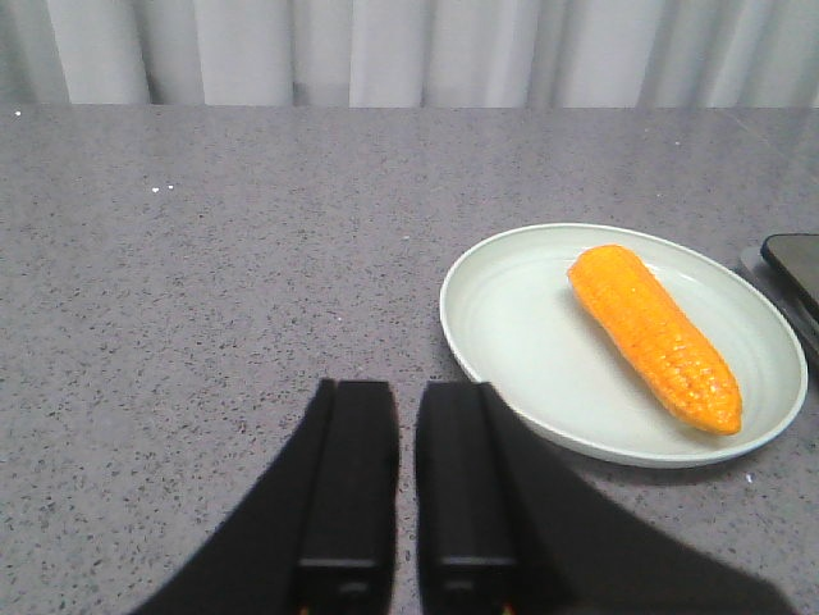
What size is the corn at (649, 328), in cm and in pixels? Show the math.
Actual size ~ 13.0 cm
Opposite edges: (587, 251), (734, 432)
Size in pixels = sqrt((734 - 587)**2 + (432 - 251)**2) = 233 px
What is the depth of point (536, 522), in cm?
7.2
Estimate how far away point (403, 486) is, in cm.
28.9
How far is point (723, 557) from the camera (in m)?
0.27
